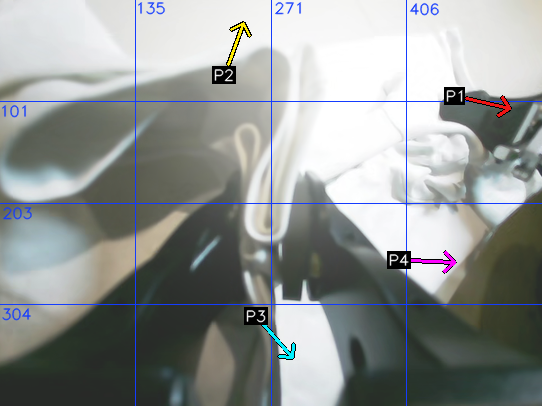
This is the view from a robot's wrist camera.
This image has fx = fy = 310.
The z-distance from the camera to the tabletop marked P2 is 248mm.
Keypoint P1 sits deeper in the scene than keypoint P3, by 84mm.
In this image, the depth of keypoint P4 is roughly 295mm.
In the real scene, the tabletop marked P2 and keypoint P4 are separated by 289mm, point to point.
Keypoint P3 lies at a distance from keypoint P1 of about 289mm.
